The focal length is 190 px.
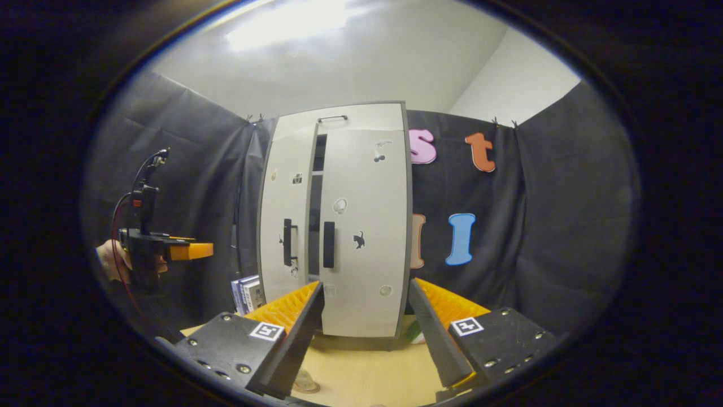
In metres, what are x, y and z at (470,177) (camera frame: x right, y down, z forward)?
(0.585, -0.183, 0.838)

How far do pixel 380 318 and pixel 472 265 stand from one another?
0.654 metres

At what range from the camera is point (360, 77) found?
1.705m

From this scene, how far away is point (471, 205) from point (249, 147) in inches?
55.92

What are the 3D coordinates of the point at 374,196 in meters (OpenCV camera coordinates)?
(0.033, -0.034, 0.497)

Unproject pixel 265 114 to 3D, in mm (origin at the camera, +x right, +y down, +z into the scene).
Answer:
(-755, -824, 1084)

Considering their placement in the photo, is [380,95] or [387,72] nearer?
[387,72]

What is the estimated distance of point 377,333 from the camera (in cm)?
44.1

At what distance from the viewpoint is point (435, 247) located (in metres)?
0.843

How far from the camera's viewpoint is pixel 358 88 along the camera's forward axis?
1923mm

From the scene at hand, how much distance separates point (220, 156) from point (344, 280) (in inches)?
39.85

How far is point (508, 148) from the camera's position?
803mm

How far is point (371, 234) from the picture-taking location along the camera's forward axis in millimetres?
485

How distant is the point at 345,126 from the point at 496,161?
883 millimetres

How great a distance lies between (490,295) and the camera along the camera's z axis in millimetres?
771

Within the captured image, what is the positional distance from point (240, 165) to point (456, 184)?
1.294 m

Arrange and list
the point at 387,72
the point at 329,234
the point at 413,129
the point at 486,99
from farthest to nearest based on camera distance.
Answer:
the point at 387,72, the point at 486,99, the point at 413,129, the point at 329,234

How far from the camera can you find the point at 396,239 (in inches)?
18.68

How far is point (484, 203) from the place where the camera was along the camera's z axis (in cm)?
81.9

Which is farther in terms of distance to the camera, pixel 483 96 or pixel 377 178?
pixel 483 96

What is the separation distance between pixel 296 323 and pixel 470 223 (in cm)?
95.9

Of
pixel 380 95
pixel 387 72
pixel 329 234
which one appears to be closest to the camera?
pixel 329 234

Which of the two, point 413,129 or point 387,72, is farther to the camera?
point 387,72
